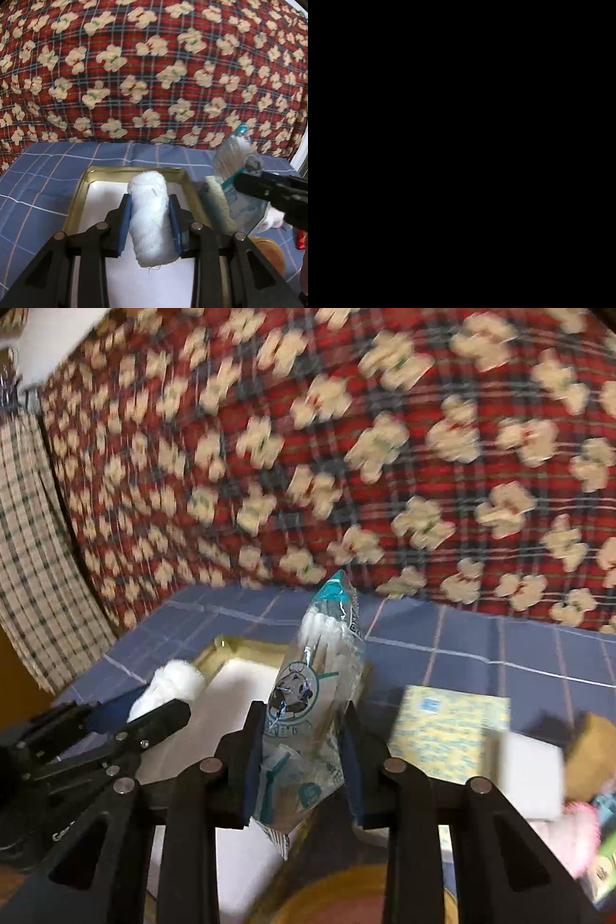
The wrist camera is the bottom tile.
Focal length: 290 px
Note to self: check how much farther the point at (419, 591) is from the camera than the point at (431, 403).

approximately 16.8 cm

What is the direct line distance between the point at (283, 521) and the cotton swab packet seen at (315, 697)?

approximately 34.5 cm

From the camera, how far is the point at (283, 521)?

approximately 40.7 cm

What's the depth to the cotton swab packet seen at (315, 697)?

approximately 10.9 cm

